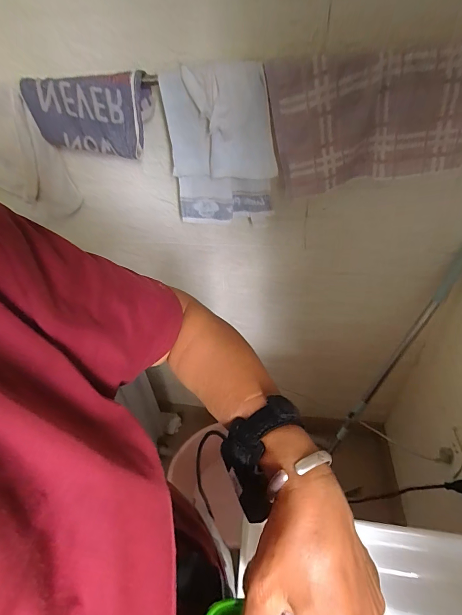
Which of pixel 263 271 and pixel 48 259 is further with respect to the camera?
pixel 263 271

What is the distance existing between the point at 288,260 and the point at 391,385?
1.896 feet

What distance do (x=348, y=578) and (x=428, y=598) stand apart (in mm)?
373

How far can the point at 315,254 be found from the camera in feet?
2.698

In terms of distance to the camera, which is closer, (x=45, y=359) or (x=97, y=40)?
(x=45, y=359)

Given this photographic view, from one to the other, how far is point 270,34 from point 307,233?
15.05 inches

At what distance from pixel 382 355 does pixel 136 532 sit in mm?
990

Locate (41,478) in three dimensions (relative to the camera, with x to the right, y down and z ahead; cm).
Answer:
(-8.8, 7.9, 15.3)

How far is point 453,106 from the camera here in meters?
0.553

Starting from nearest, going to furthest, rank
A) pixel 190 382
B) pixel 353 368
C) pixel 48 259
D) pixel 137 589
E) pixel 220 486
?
pixel 137 589
pixel 48 259
pixel 190 382
pixel 220 486
pixel 353 368

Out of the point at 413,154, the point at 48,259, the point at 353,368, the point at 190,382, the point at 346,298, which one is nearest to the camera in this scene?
the point at 48,259

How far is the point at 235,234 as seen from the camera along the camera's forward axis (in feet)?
2.598

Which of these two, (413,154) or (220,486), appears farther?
(413,154)

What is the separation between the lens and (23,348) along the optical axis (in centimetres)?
17.9

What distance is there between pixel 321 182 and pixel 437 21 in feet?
1.204

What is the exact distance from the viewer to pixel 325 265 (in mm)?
841

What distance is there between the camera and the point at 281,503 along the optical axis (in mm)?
215

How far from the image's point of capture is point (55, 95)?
577 mm

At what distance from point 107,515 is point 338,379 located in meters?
1.067

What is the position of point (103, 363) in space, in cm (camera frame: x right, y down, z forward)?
(-9.1, 4.0, 23.5)

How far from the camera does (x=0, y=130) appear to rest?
0.621 meters

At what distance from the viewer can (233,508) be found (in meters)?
0.519

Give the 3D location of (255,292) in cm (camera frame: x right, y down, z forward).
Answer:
(6.8, -4.3, 91.9)
